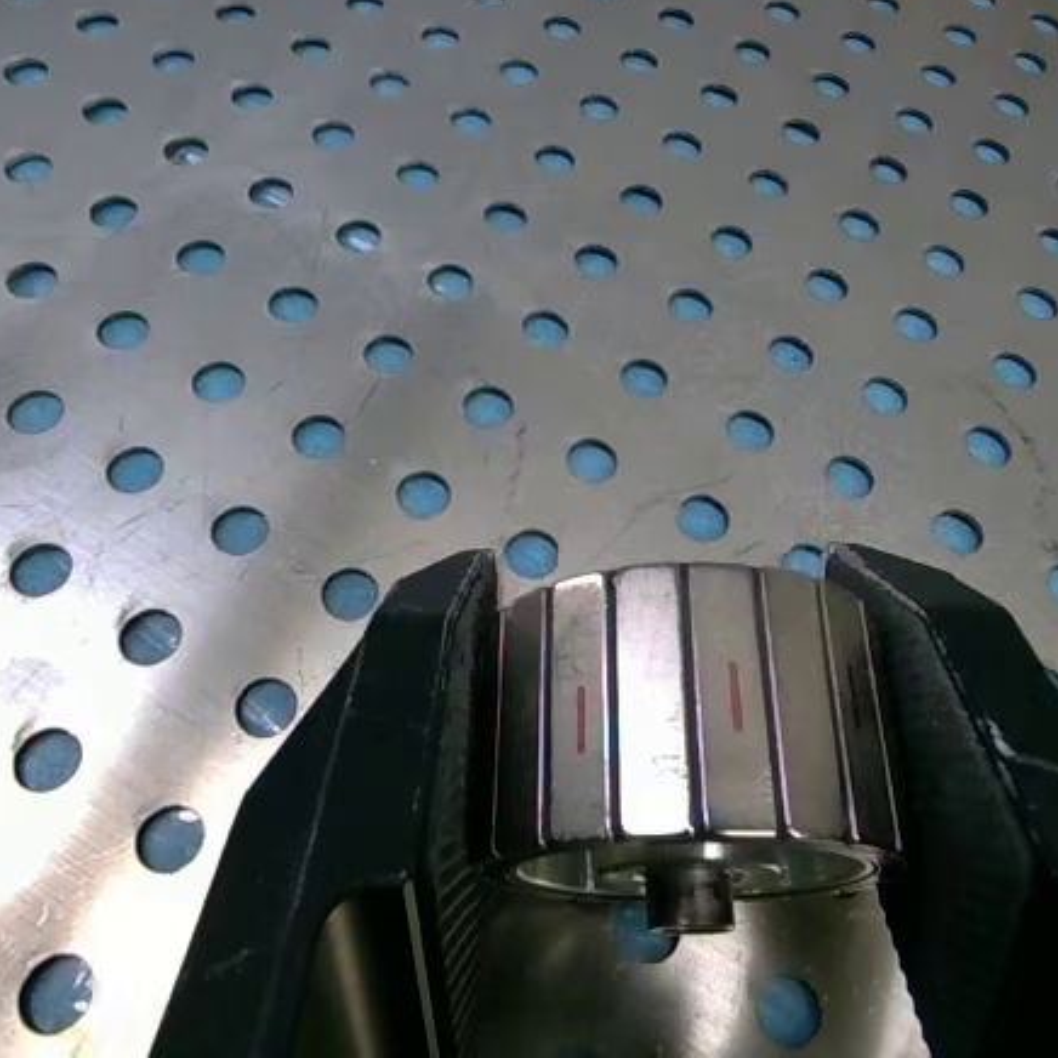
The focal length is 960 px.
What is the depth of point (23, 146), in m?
0.149
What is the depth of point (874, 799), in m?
0.074
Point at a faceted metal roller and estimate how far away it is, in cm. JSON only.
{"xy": [690, 741], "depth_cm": 7.3}
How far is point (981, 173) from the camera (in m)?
0.169
